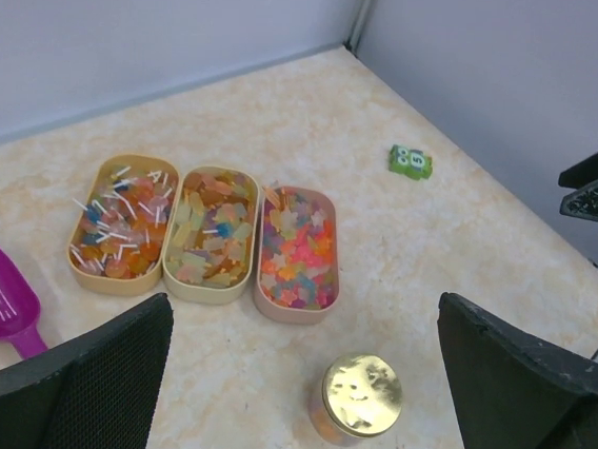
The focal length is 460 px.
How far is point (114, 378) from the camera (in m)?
0.102
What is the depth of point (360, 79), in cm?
88.6
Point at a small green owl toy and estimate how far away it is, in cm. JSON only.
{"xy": [410, 160], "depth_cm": 75.1}
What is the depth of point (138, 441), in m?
0.118
